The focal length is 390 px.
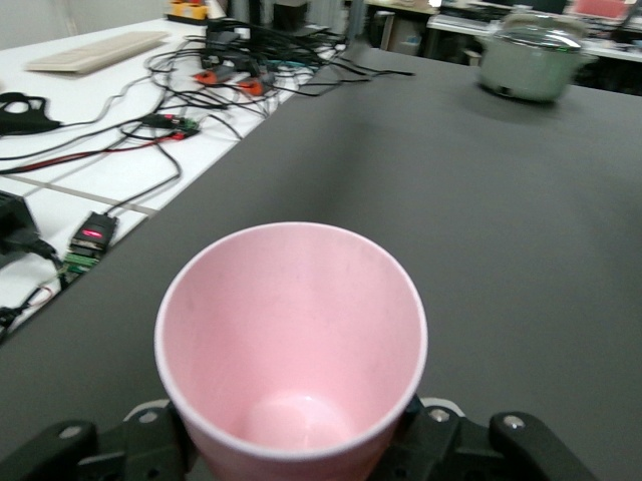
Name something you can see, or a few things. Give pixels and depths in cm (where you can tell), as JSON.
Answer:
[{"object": "pink cup", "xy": [291, 342], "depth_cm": 16.2}, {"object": "glass lid", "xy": [542, 37]}]

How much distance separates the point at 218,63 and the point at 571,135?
82.1 cm

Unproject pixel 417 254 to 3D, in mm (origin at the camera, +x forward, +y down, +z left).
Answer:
(462, 11, -111)

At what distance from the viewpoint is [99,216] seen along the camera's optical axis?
443mm

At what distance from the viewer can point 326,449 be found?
84 millimetres

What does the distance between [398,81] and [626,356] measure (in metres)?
0.886

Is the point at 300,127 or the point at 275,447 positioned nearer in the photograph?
the point at 275,447

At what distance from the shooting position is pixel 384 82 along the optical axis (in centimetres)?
103.1

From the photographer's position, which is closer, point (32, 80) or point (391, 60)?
point (32, 80)

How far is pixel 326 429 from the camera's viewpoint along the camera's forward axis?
0.167 m

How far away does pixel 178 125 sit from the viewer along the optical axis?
2.205 ft

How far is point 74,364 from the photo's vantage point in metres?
0.305

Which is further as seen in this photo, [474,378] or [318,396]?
[474,378]

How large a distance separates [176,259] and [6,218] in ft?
0.535

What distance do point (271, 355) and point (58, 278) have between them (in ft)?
1.026

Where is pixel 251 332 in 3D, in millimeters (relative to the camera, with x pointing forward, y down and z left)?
(151, 34, 28)

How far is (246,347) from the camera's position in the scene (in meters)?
0.153

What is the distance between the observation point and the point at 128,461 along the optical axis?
87mm
